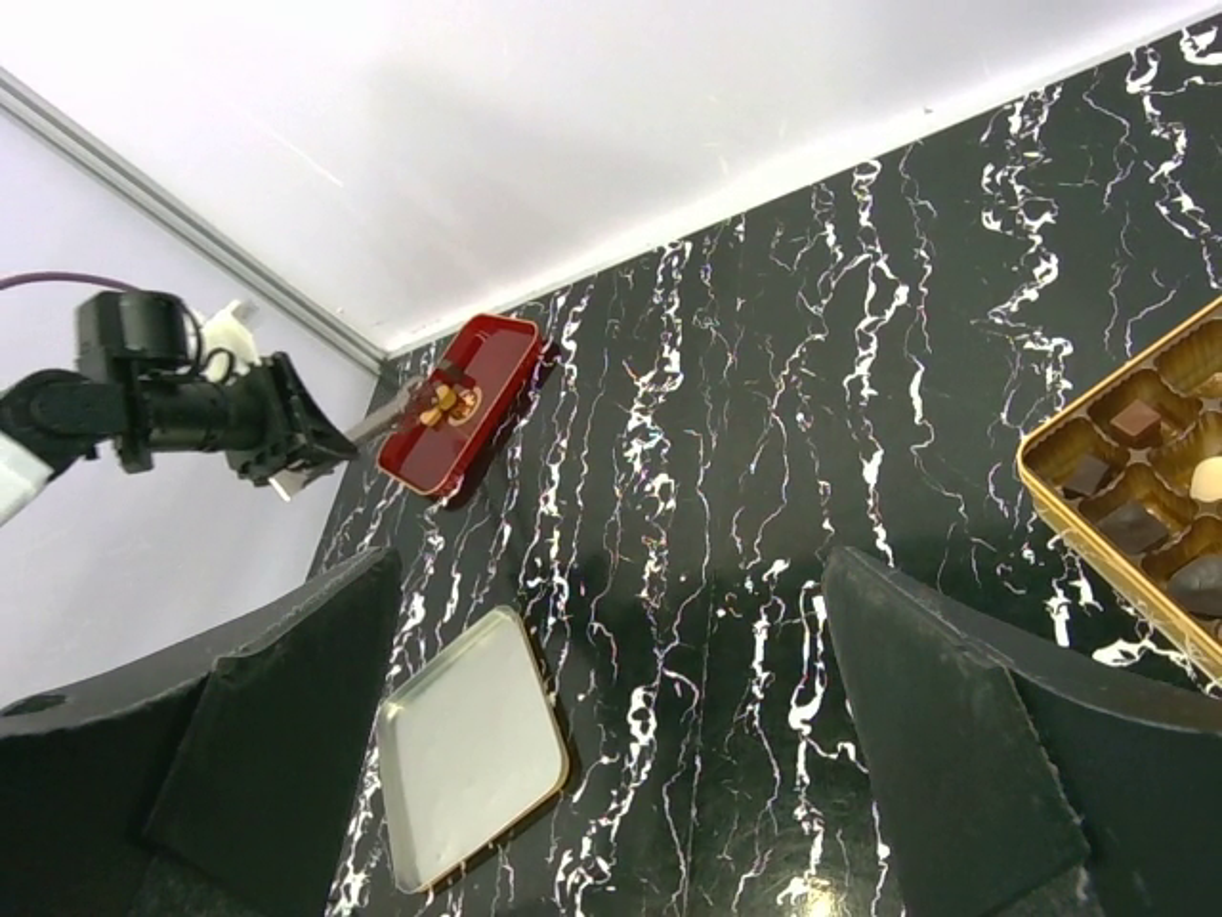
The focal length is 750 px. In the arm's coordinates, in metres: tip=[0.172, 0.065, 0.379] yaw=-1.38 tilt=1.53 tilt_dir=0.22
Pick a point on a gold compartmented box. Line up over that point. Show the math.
Gold compartmented box: pixel (1104, 469)
Spot straight below the gripper: (1017, 852)
Gap right in the image ≈ 0.111 m
Gap up in the image ≈ 0.183 m
Image right, in the arm's axes = (cos(yaw), sin(yaw)) = (cos(-1.38), sin(-1.38)) = (0.190, -0.982)
Image up, in the arm's axes = (-sin(yaw), cos(yaw)) = (0.982, 0.190)
Move = gap right × image right + gap up × image up = 0.111 × (0.190, -0.982) + 0.183 × (0.982, 0.190) = (0.201, -0.074) m
Goal = tip + move = (0.172, 0.065) + (0.201, -0.074) = (0.373, -0.009) m
Distance to move = √(0.201² + (-0.074)²) = 0.214 m
Lined up to begin with (within 0.02 m)? 0.214 ≥ 0.02, so no
